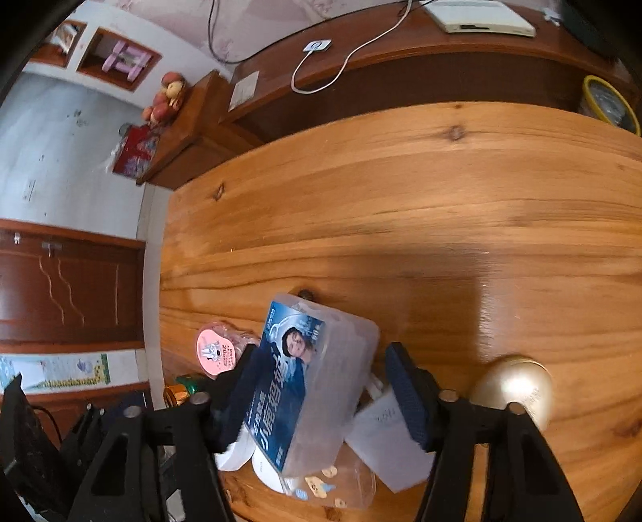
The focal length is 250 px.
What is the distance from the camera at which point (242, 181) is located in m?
0.195

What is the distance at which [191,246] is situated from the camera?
223mm

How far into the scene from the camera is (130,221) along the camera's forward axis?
5.125 feet

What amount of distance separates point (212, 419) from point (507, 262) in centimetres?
15.2

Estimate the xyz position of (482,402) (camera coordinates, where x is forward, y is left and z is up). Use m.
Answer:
(0.095, -0.079, -0.059)

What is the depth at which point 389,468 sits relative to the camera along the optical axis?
10.0 centimetres

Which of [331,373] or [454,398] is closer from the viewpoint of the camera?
[454,398]

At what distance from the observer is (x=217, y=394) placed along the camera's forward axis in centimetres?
7.6

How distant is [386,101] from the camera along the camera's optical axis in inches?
25.66

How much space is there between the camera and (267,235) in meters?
0.177

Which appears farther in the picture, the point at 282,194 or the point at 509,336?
the point at 282,194

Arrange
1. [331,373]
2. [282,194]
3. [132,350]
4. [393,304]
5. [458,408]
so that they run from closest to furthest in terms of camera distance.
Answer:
[458,408], [331,373], [393,304], [282,194], [132,350]

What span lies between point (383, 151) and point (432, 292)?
0.093 m

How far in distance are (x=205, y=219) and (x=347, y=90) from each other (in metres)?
0.701

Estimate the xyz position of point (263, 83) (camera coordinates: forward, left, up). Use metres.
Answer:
(0.630, 0.212, 0.693)

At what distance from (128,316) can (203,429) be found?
2187 millimetres

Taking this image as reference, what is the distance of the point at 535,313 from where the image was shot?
9.7 centimetres

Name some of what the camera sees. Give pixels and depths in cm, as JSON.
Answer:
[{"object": "blue label", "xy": [286, 388], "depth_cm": 10.3}, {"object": "gold round case", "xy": [514, 386], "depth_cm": 8.6}, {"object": "white square box", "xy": [385, 438], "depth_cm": 10.3}]
